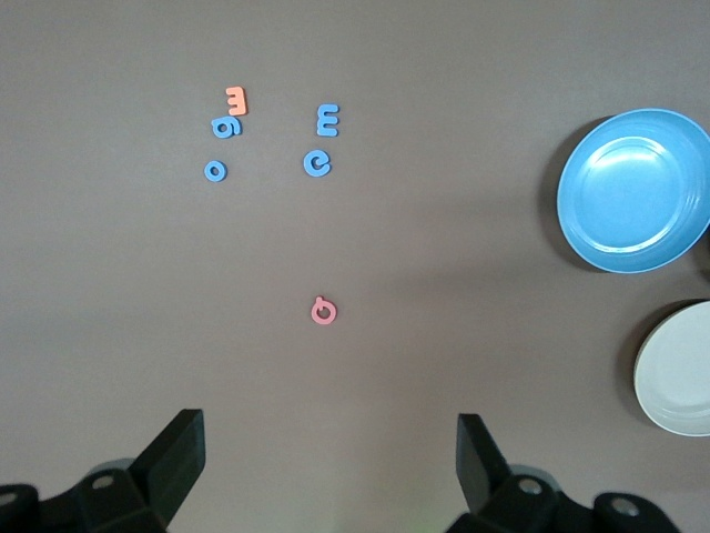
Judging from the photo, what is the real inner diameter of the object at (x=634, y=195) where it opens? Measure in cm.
19.0
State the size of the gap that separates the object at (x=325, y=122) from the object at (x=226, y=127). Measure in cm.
9.1
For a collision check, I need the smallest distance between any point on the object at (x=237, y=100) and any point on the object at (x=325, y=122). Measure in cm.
8.4
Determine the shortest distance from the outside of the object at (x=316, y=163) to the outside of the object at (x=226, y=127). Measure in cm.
8.3
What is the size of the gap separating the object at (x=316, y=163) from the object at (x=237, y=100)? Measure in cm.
8.5
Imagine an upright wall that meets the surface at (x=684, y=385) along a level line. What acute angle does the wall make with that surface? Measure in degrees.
89
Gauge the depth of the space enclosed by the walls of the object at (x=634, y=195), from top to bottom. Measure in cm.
1.8
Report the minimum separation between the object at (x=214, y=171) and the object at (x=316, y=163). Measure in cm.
9.4
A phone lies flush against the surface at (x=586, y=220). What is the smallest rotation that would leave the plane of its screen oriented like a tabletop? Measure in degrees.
3
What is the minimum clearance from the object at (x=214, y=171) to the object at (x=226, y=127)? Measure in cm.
2.8
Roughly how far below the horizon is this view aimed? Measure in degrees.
78
